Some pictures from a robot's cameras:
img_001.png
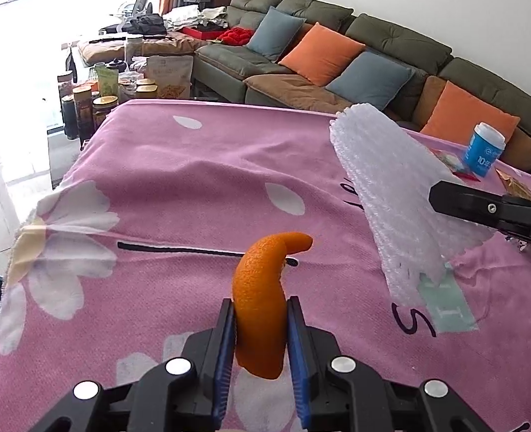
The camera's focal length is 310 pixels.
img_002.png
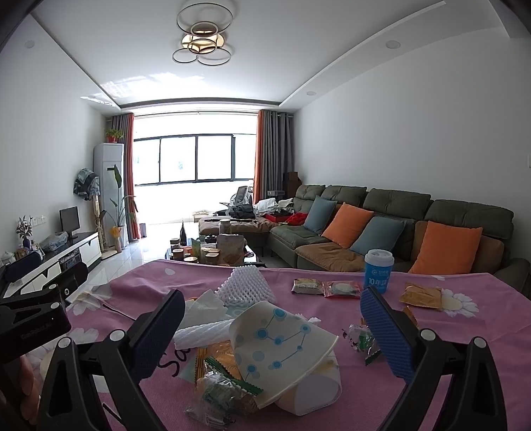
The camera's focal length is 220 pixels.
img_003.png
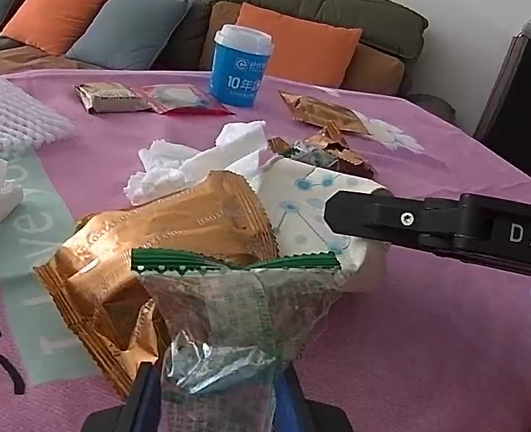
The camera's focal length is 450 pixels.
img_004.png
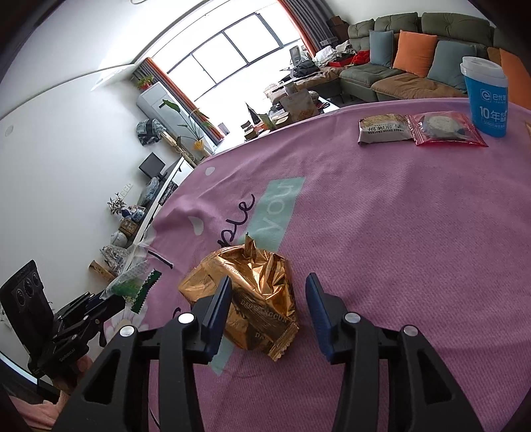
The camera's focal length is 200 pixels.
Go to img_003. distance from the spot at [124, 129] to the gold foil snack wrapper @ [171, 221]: 17.4 cm
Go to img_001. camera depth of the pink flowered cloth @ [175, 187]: 21.8 cm
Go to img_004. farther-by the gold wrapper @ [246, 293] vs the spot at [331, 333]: 4.0 cm
